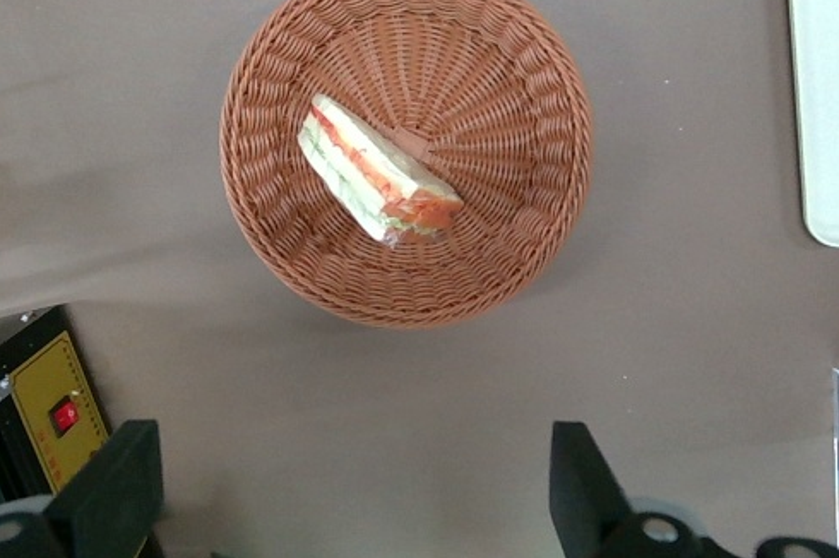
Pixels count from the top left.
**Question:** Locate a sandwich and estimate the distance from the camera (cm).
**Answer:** [377, 173], 47.1 cm

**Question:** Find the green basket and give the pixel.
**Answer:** Not visible

